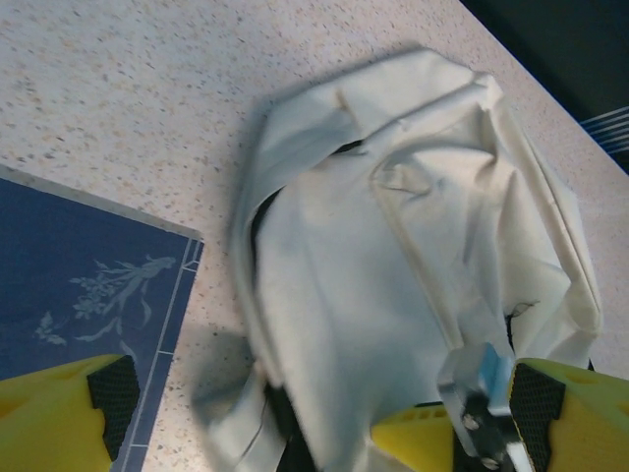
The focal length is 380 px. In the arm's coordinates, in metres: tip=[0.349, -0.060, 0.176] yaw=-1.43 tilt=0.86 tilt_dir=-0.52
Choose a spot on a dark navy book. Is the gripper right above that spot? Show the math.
Dark navy book: at (79, 285)
Where the gripper would land: (163, 332)
Offset right in the image ≈ -0.045 m
Offset up in the image ≈ 0.026 m
Image right, in the arm's axes = (cos(yaw), sin(yaw)) = (cos(-1.43), sin(-1.43)) = (0.140, -0.990)
Image up, in the arm's axes = (-sin(yaw), cos(yaw)) = (0.990, 0.140)
Move = offset right × image right + offset up × image up = -0.045 × (0.140, -0.990) + 0.026 × (0.990, 0.140) = (0.019, 0.048) m
Target = tip + move = (0.349, -0.060) + (0.019, 0.048) = (0.368, -0.012) m
Length of the move = √(0.019² + 0.048²) = 0.052 m
Lined up (within 0.02 m)? 0.052 ≥ 0.02, so no
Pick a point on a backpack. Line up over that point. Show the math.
Backpack: at (413, 246)
Where the gripper would land: (163, 332)
Offset right in the image ≈ 0.196 m
Offset up in the image ≈ 0.065 m
Image right, in the arm's axes = (cos(yaw), sin(yaw)) = (cos(-1.43), sin(-1.43)) = (0.140, -0.990)
Image up, in the arm's axes = (-sin(yaw), cos(yaw)) = (0.990, 0.140)
Move = offset right × image right + offset up × image up = 0.196 × (0.140, -0.990) + 0.065 × (0.990, 0.140) = (0.092, -0.185) m
Target = tip + move = (0.349, -0.060) + (0.092, -0.185) = (0.441, -0.245) m
Length of the move = √(0.092² + (-0.185)²) = 0.207 m
Already lined up (within 0.02 m)? 0.207 ≥ 0.02, so no
